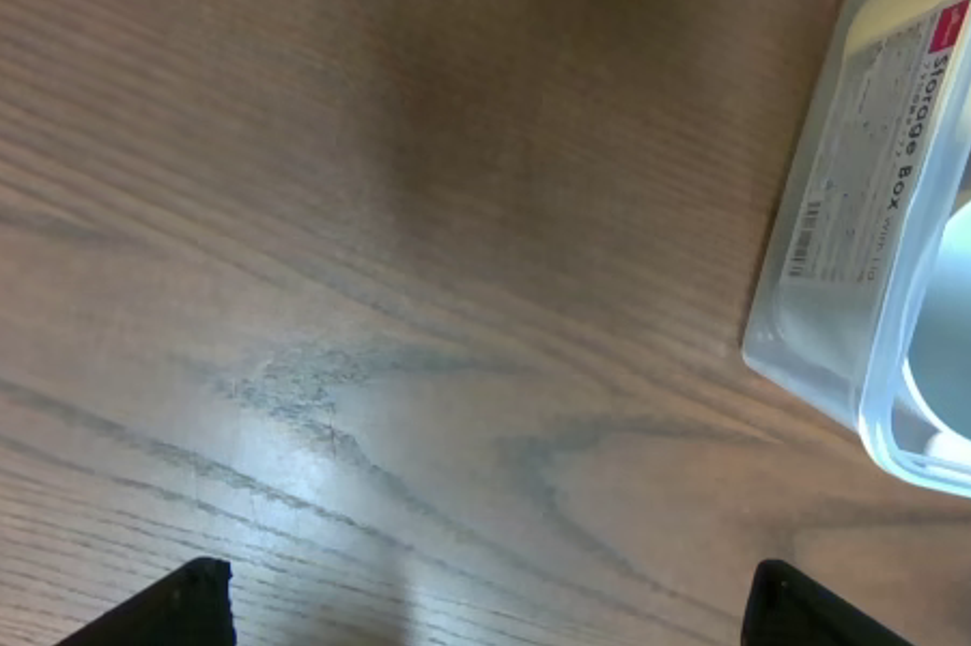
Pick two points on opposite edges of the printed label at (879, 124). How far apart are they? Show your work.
Real size ≈ 7.4 cm
Endpoints: (833, 280), (910, 24)
Size in the image = √((910 - 833)² + (280 - 24)²) = 267 px
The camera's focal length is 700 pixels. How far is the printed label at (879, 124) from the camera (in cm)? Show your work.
Depth = focal length × real size / size in the image = 700 × 7.4 / 267 = 19.4 cm
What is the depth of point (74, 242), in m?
0.242
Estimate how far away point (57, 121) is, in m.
0.235
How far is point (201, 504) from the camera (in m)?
0.262
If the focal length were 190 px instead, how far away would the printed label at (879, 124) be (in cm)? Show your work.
Depth = focal length × real size / size in the image = 190 × 7.4 / 267 = 5.3 cm
